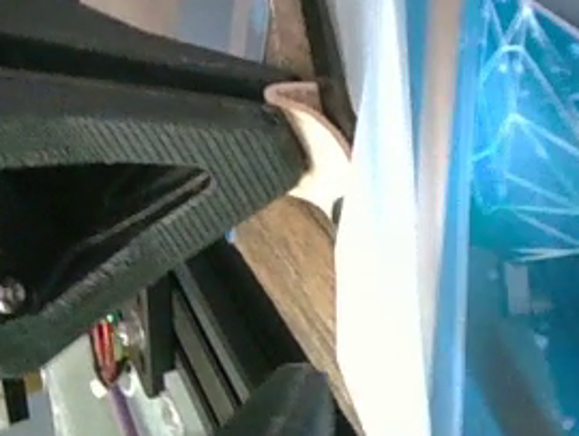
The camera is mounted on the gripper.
**Question:** distance from camera to the spot at 410,168? Roughly is fine.
**Answer:** about 11 cm

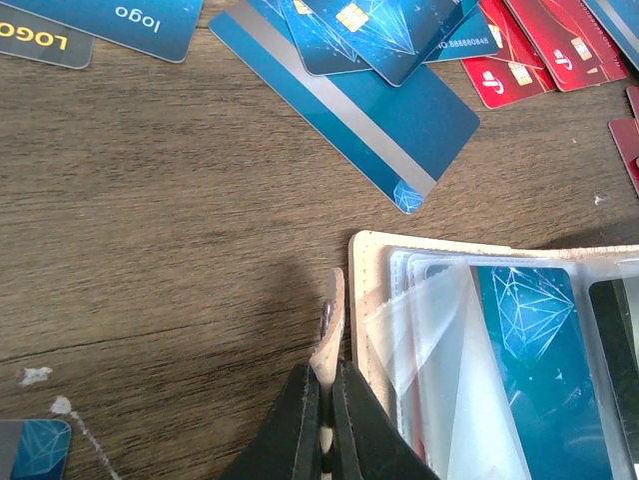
**Question:** distance from camera to the spot at 502,316? Roughly is fine.
**Answer:** about 11 cm

